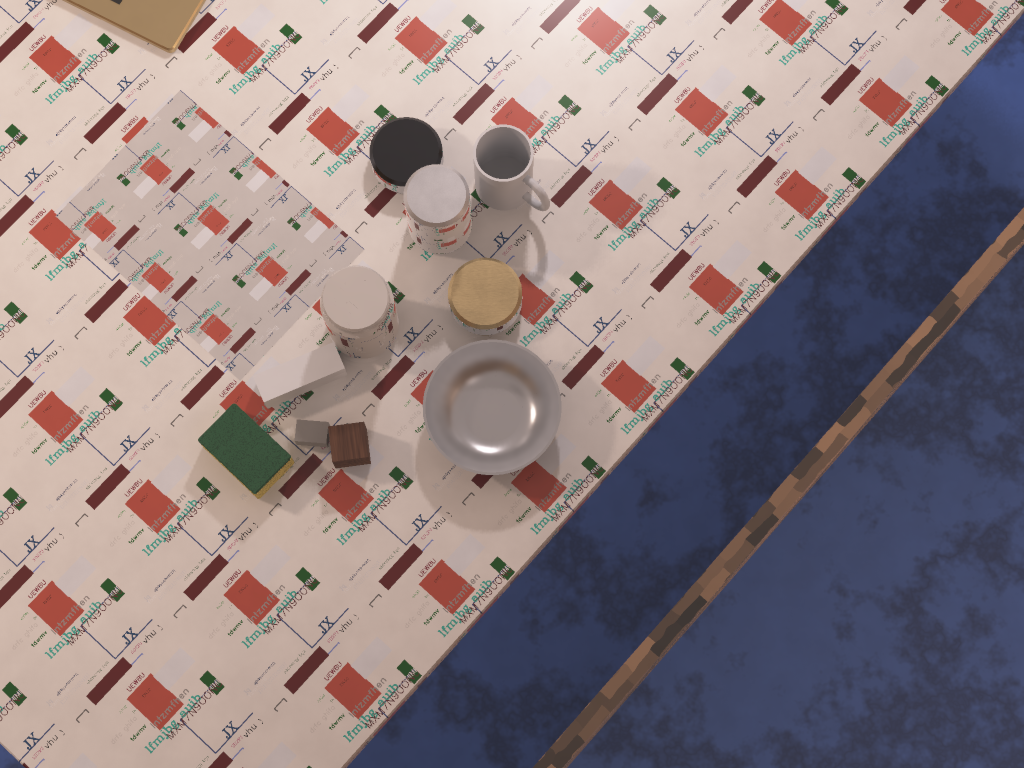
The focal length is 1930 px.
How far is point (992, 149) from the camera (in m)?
3.109
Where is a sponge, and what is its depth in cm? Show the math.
Pixel: (246, 451)
Opposite edges: (215, 421), (277, 480)
Span in the image = sqrt((277 - 215)**2 + (480 - 421)**2) = 86 px
Physical span ~ 9.6 cm
Depth = focal length * physical span / span in the image = 1930 * 9.6 / 86 = 215.4 cm
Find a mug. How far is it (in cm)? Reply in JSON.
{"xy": [506, 169], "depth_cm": 225.6}
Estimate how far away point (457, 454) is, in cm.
216.0
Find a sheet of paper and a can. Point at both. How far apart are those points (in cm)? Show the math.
Sheet of paper: at (209, 234), depth ~ 224.3 cm
Can: at (485, 296), depth ~ 218.9 cm
Gap across the image ~ 33.1 cm
Depth gap = 224.3 - 218.9 = 5.4 cm
Straight-line distance = sqrt(gap across the image**2 + depth gap**2) = sqrt(33.1**2 + 5.4**2) = 33.5 cm
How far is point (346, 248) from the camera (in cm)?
223.9
